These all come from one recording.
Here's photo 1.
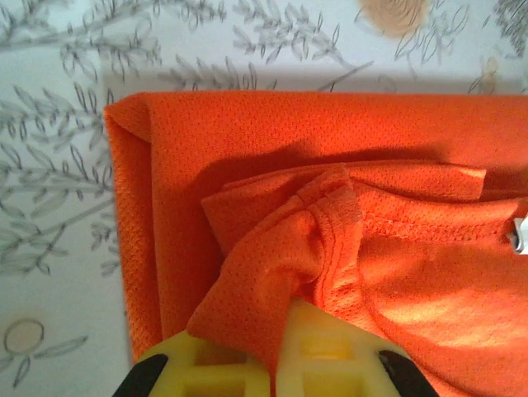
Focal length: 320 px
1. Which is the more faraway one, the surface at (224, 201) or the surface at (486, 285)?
the surface at (486, 285)
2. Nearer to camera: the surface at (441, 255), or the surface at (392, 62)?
the surface at (441, 255)
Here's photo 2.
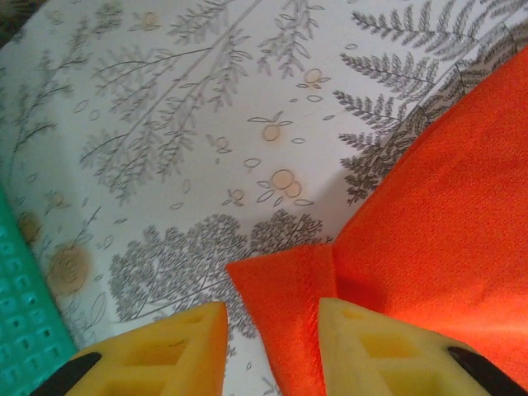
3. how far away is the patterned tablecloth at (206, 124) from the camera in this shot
17.0 centimetres
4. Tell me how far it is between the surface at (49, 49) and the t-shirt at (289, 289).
20.1 centimetres
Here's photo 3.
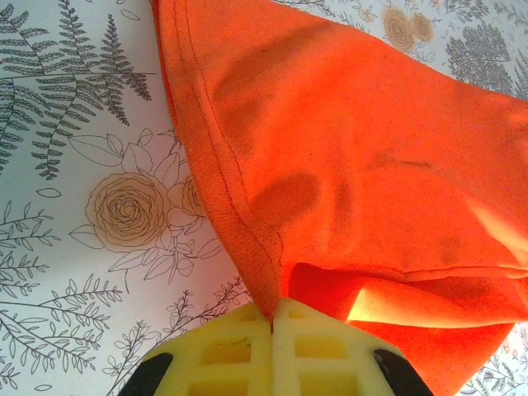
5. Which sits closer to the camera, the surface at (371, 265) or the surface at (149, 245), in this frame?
the surface at (149, 245)
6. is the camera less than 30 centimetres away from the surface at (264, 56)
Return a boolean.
true
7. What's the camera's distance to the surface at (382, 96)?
25.5 centimetres
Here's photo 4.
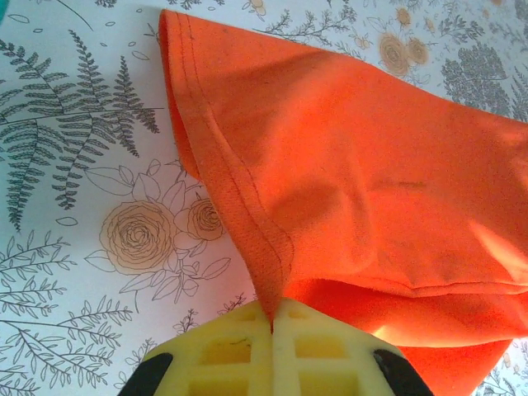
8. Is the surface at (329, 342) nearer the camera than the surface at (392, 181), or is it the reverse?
the surface at (329, 342)
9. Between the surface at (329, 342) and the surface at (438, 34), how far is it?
41.1 centimetres
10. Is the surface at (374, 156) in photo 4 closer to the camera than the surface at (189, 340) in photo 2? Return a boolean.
false
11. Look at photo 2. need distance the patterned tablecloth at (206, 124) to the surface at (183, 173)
2.9 centimetres
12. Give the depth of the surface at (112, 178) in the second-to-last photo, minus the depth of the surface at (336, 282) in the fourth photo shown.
-4.0 centimetres
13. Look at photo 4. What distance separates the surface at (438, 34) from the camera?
36.5 centimetres
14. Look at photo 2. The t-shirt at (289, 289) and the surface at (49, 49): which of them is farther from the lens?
the surface at (49, 49)
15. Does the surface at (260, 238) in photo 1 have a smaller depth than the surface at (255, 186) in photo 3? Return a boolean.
true
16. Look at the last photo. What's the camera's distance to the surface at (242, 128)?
18.5 centimetres
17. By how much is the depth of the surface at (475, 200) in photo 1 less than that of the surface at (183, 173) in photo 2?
7.0 centimetres
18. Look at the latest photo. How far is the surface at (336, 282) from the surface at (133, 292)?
11.9 centimetres
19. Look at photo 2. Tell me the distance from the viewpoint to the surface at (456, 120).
12.7 centimetres
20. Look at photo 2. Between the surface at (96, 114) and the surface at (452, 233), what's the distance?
19.1 centimetres
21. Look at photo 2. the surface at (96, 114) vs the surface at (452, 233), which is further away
the surface at (96, 114)
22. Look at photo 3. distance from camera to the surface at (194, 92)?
17.2 centimetres
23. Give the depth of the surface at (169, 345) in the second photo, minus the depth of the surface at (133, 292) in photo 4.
-9.9 centimetres
